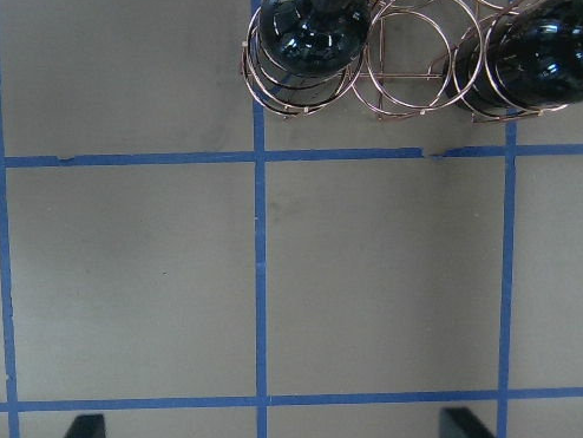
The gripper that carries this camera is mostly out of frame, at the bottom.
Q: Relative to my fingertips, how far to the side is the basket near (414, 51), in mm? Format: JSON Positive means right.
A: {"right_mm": 159}
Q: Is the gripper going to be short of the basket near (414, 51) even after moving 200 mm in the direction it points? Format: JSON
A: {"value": true}
